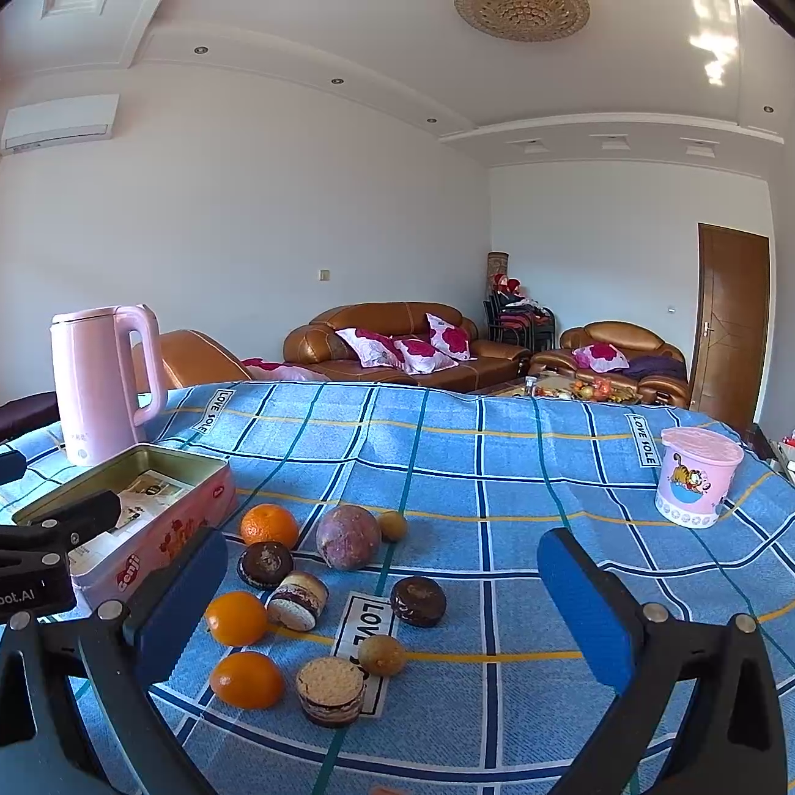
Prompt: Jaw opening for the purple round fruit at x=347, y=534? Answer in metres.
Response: ~0.047 m

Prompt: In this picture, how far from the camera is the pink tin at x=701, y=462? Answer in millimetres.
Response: ~264 mm

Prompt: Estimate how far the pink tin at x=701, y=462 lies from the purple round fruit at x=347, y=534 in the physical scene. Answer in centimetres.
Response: ~33.5 cm

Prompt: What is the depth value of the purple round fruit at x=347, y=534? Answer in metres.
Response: ~0.255 m

